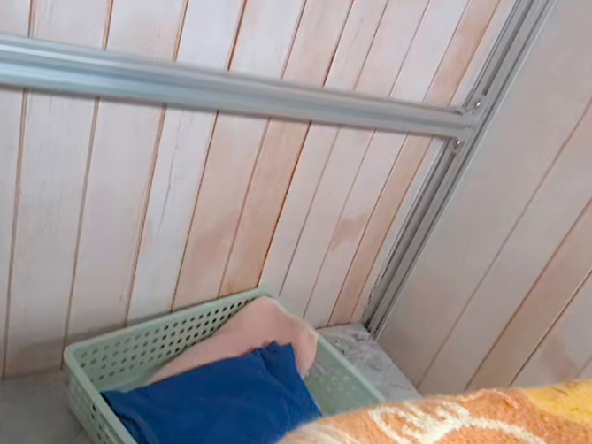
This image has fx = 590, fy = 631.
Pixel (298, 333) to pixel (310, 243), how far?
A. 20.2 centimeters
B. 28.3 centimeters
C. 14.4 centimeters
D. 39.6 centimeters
C. 14.4 centimeters
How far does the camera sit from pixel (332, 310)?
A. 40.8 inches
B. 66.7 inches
A. 40.8 inches
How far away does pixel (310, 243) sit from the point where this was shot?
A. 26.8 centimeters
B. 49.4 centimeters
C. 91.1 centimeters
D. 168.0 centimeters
C. 91.1 centimeters
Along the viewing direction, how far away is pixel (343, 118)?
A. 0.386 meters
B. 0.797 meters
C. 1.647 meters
B. 0.797 meters
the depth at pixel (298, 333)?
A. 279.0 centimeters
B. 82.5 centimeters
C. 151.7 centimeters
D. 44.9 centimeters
B. 82.5 centimeters
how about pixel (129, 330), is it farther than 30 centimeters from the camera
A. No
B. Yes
B. Yes
